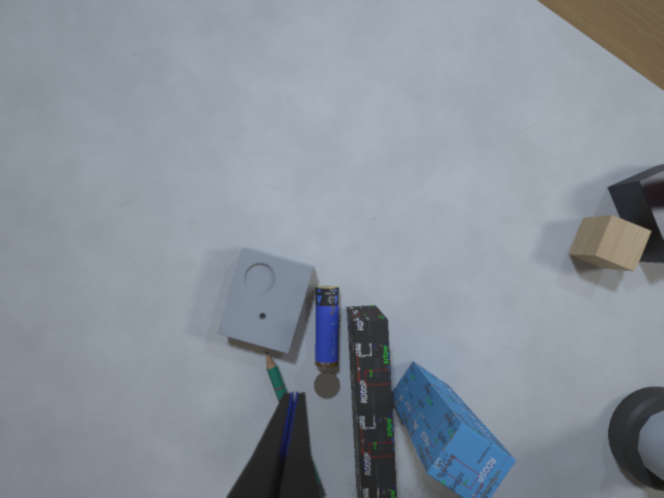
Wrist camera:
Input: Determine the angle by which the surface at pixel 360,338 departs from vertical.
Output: 90°.
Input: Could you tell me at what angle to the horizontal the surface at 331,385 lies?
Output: 0°.
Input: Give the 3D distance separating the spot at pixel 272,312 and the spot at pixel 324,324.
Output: 4.6 cm.
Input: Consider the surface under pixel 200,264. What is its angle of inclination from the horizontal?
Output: 0°.
